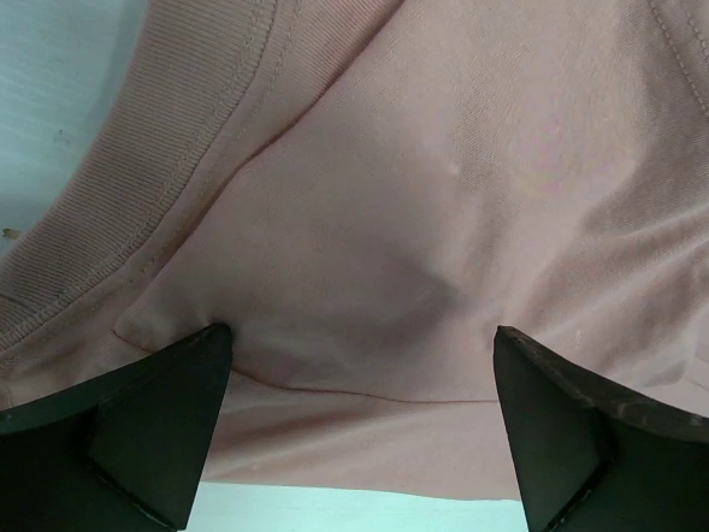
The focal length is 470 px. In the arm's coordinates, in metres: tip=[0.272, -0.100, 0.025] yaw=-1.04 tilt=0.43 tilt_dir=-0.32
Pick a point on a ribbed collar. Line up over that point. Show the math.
Ribbed collar: pixel (157, 145)
Going straight down, the gripper lands at: (356, 330)
Error right in the picture ≈ -0.045 m
Error up in the picture ≈ 0.064 m
Picture right, in the arm's axes = (cos(yaw), sin(yaw)) = (cos(-1.04), sin(-1.04)) = (0.506, -0.862)
Picture up, in the arm's axes = (-sin(yaw), cos(yaw)) = (0.862, 0.506)
Move = error right · picture right + error up · picture up = -0.045 · (0.506, -0.862) + 0.064 · (0.862, 0.506) = (0.032, 0.071) m
Goal = tip + move = (0.272, -0.100) + (0.032, 0.071) = (0.304, -0.029) m
Length of the move = √(0.032² + 0.071²) = 0.078 m
Lined up already (within 0.02 m)? 0.078 ≥ 0.02, so no
